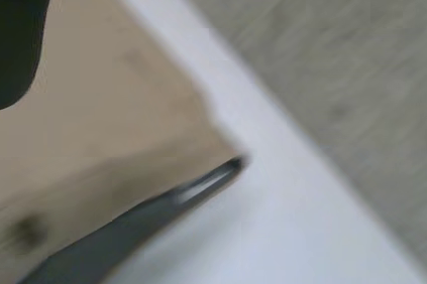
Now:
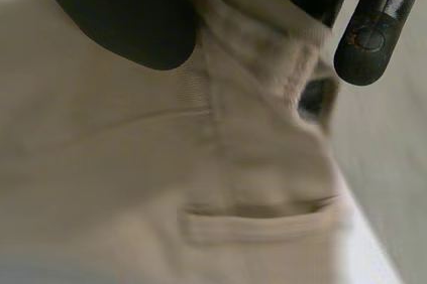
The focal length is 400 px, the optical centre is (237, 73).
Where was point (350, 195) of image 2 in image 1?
[398, 249]
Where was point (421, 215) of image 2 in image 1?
out of view
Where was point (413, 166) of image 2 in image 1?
out of view
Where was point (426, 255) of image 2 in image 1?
out of view
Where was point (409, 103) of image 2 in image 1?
out of view
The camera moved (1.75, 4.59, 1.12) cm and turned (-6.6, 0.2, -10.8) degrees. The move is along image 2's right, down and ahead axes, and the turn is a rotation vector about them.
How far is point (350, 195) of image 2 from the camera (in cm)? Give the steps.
Match in image 1: (398, 249)
Lens distortion: small
With the camera's turn undone = (398, 249) rotated by (6.6, -0.2, 10.8) degrees = (359, 222)
Shift in y = 222 - 195 = 27 px
Pixels from centre = 222 - 73 = 149 px
Depth = (focal length * move down - pixels from centre * move ahead) / shift = (400 * 4.59 - 149 * 1.12) / 27 = (1836 - 166.88) / 27 = 1669.12 / 27 = 61.8 cm
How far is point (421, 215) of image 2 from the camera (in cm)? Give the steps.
Match in image 1: out of view, so can't triangulate
Depth ~ 57.5 cm
